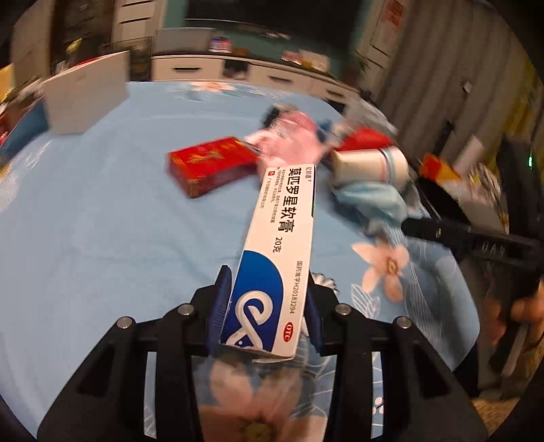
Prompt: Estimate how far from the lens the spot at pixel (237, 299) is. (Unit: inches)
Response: The spot at pixel (237, 299) is at a depth of 3.9 inches.

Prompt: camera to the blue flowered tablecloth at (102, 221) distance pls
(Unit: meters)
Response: The blue flowered tablecloth at (102, 221) sits 0.145 meters from the camera.

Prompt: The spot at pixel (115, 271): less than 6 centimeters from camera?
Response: no

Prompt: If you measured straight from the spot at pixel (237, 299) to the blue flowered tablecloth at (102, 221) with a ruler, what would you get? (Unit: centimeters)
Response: The straight-line distance between the spot at pixel (237, 299) and the blue flowered tablecloth at (102, 221) is 15.1 centimeters.

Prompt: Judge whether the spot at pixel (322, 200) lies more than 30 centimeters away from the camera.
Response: no

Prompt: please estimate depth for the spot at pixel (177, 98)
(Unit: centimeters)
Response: The depth of the spot at pixel (177, 98) is 34.7 centimeters.

